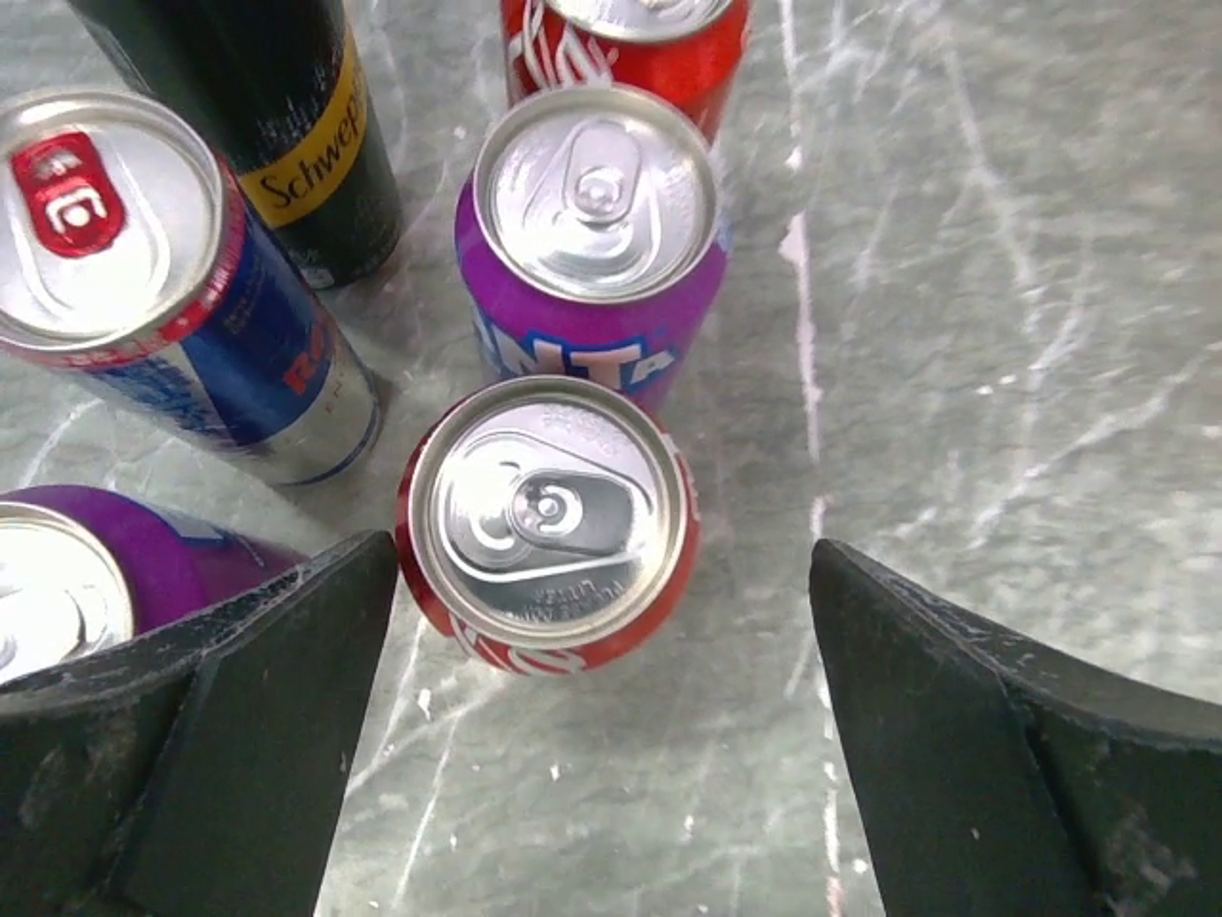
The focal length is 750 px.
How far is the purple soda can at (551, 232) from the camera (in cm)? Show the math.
True size ≈ 6.1 cm
Edges: (457, 215), (726, 266)
Size in the image = sqrt((726 - 457)^2 + (266 - 215)^2) = 274 px
Depth = focal length * true size / size in the image = 750 * 6.1 / 274 = 16.7 cm
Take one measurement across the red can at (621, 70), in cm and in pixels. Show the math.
True size ≈ 5.9 cm
Edges: (506, 70), (736, 70)
Size in the image = 736 - 506 = 230 px
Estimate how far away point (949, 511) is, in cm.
27.2
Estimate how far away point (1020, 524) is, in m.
0.274
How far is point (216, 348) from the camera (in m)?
0.145
